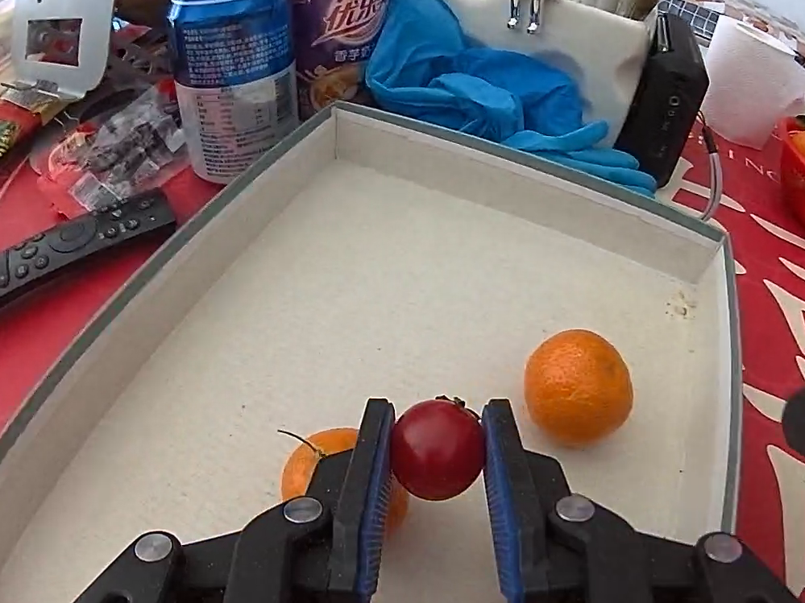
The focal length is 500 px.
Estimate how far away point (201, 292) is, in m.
0.187
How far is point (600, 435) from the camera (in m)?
0.145
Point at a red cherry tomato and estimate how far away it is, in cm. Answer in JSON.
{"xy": [439, 448], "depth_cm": 10.7}
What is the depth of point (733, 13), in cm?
112.0
